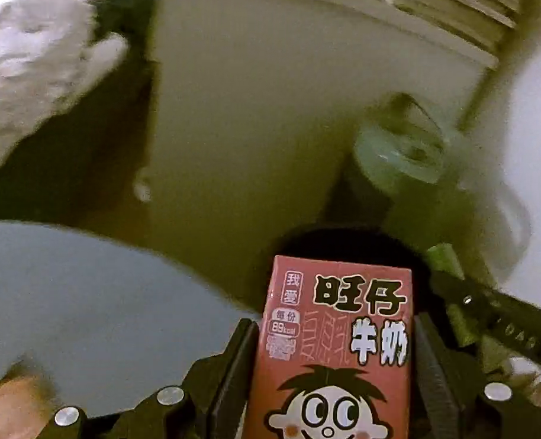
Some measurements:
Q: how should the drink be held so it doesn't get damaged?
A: gently by its sides, without squeezing
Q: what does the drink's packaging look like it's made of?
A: coated cardboard
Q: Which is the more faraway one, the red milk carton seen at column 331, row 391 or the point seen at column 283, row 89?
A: point seen at column 283, row 89
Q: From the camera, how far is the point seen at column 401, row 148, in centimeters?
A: 49.0
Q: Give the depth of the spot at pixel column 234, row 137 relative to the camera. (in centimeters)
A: 63.8
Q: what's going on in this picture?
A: a dark gripper is around a red carton with chinese writing and a cartoon face, with a curved bluish-grey surface to the left and a blurry room behind.
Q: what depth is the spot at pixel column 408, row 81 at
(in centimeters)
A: 57.1
